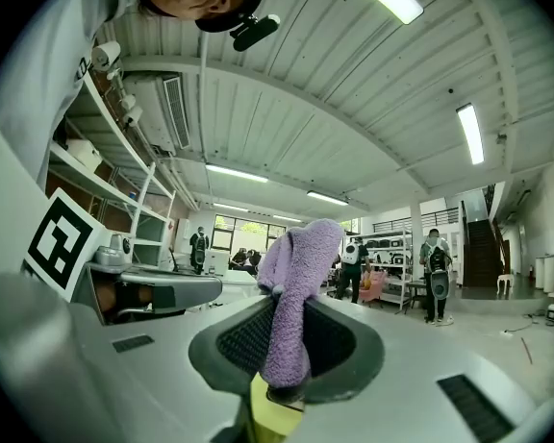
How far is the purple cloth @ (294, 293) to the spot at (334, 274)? 4.81 meters.
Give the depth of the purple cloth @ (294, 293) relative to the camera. 0.09 meters.
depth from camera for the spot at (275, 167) 3.16 meters.
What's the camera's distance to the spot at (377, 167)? 2.47 meters.
